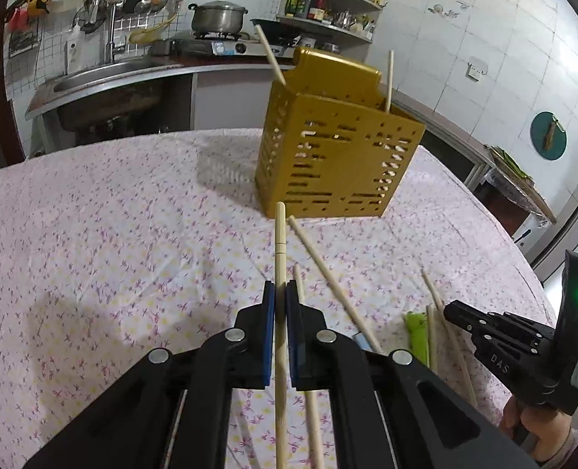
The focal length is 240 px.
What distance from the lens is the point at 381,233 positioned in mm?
274

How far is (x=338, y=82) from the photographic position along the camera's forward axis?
226 mm

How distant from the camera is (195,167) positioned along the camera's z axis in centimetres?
27.5

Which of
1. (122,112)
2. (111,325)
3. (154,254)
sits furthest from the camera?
(122,112)

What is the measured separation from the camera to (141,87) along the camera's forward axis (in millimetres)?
629

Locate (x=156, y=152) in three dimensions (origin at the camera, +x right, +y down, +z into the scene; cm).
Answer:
(-17.7, -10.9, 28.0)

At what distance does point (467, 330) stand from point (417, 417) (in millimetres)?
186

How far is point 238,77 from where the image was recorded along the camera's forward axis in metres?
0.899

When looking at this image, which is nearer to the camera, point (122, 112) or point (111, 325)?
point (111, 325)

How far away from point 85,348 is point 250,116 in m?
1.247

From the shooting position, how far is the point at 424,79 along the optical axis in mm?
1314

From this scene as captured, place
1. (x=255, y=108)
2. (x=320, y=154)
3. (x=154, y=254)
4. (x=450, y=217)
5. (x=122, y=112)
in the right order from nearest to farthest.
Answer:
(x=154, y=254) → (x=320, y=154) → (x=450, y=217) → (x=122, y=112) → (x=255, y=108)

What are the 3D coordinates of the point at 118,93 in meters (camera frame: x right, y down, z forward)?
(-0.571, -0.474, 0.570)

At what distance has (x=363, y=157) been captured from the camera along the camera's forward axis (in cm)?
22.1

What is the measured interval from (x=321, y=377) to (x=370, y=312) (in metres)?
0.147

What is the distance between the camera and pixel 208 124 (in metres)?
0.961

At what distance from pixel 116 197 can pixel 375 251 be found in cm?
28.6

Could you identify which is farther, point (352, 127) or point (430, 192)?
point (430, 192)

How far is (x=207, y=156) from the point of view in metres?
0.297

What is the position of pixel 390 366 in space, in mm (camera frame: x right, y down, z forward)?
(33, 42, 65)

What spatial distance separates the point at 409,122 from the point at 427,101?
1727mm

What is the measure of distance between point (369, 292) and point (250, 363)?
0.167 meters

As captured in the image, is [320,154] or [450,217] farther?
[450,217]
